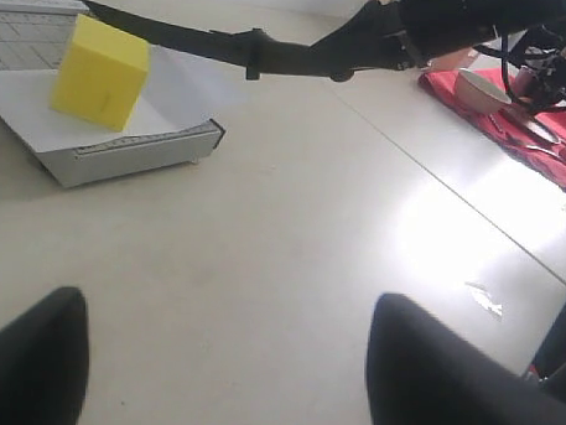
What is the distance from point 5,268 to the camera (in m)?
0.37

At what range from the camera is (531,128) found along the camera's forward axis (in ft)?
4.46

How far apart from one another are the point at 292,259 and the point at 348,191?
18.9 centimetres

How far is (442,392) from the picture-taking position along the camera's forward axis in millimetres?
90

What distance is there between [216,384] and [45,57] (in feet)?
1.06

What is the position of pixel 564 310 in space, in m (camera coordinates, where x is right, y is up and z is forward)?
(0.331, -0.115, 0.751)

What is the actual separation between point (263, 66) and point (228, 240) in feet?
0.54

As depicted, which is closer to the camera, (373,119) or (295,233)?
(295,233)

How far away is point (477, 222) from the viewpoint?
826mm

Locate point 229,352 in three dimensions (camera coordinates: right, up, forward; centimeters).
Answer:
(-3.7, -9.7, 41.8)

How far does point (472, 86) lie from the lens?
1.24 metres

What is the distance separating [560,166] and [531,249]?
0.47m

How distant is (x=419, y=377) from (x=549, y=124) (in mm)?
1559

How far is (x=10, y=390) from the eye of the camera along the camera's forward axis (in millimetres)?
78

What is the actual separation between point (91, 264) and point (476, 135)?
0.91 m

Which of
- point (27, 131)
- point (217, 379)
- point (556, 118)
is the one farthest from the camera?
point (556, 118)

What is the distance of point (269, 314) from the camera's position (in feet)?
1.54

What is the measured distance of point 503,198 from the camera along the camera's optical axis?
95.0 centimetres

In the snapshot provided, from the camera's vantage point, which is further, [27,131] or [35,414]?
[27,131]

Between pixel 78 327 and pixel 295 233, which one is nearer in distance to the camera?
pixel 78 327

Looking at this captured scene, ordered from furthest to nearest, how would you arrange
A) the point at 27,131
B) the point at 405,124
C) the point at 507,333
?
the point at 405,124 > the point at 507,333 > the point at 27,131

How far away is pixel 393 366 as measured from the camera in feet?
0.36

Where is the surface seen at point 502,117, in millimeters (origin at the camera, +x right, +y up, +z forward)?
(463, 204, 1319)
